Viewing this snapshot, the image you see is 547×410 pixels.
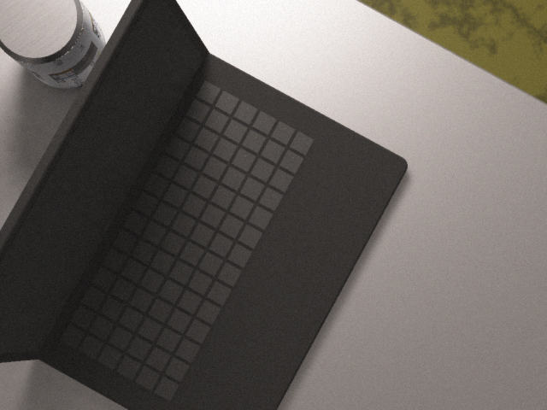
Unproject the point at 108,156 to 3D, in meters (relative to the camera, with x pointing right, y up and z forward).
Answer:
(-0.130, 0.038, 0.731)

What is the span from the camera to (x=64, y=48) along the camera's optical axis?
735 millimetres

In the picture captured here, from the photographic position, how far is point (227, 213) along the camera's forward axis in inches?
32.42

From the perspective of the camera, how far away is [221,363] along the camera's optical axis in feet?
2.673

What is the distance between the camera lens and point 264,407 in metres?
0.812

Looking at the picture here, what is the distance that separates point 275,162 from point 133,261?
0.153m

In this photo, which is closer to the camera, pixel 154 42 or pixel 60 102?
pixel 154 42

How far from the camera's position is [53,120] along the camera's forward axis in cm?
84.1

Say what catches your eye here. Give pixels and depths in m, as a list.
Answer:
- can (51, 39): 0.734 m

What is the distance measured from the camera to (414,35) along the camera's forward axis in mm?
846

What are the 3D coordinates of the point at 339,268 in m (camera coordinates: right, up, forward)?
(0.059, -0.056, 0.820)

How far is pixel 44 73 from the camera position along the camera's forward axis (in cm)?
77.4

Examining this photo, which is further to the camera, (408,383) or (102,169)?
(408,383)

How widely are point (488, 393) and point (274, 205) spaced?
0.830 ft

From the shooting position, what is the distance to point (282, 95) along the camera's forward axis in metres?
0.830

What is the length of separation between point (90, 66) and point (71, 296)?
20.3cm

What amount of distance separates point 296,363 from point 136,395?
143 mm

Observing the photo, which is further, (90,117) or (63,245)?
(63,245)
